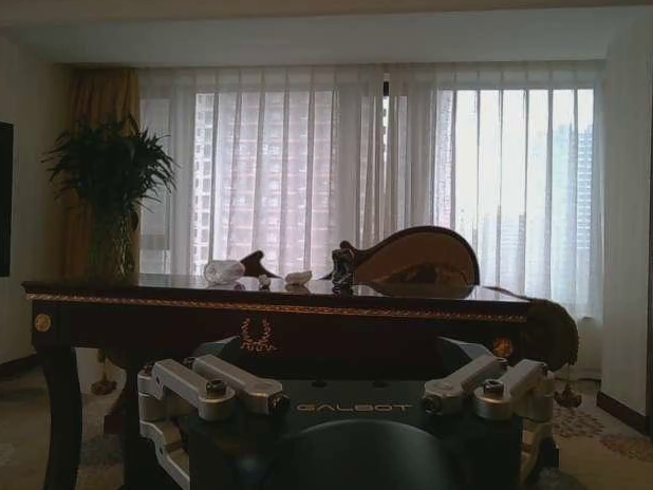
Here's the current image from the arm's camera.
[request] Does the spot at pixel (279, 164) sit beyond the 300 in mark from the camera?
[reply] No.
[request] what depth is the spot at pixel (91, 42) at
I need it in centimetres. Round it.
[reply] About 266 cm from the camera.
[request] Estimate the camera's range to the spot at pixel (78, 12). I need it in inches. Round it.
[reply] 94 in.
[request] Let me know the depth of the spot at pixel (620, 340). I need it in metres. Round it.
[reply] That's 2.34 m.
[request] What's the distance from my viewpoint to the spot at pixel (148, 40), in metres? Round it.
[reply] Somewhere near 2.64 m.
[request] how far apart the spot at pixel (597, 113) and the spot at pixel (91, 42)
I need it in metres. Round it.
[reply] About 3.55 m.
